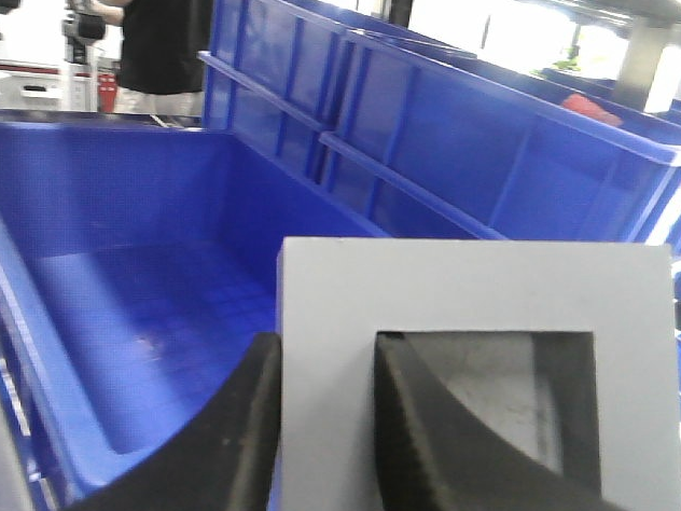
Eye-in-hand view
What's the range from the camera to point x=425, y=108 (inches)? 27.8
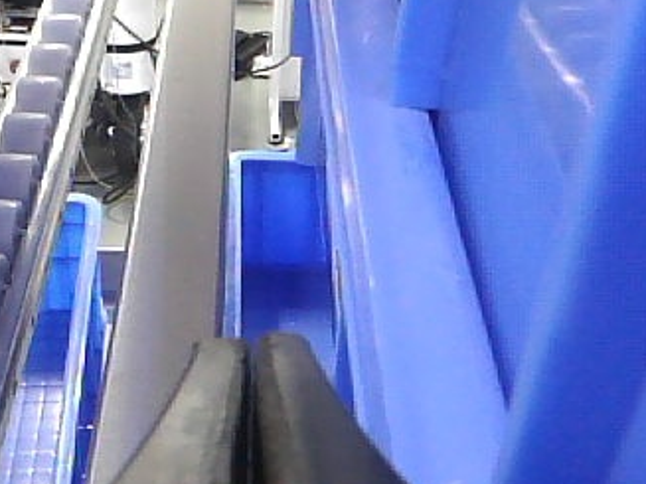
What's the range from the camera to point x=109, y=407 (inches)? 12.8
